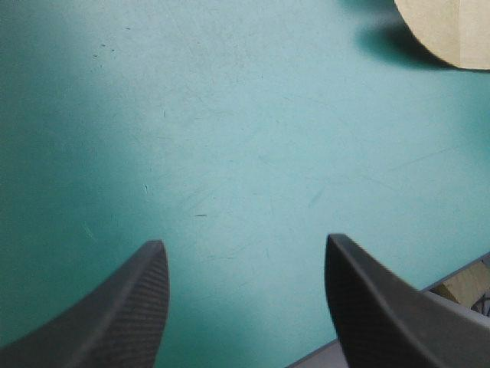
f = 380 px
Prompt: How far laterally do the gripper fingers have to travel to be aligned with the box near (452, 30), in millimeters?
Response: Roughly 197 millimeters to the right.

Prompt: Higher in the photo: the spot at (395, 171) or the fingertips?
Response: The spot at (395, 171) is higher in the photo.

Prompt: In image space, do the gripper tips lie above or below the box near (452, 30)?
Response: In the picture, the gripper tips are below the box near (452, 30).

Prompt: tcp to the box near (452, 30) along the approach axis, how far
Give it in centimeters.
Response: 27.6 centimeters forward.

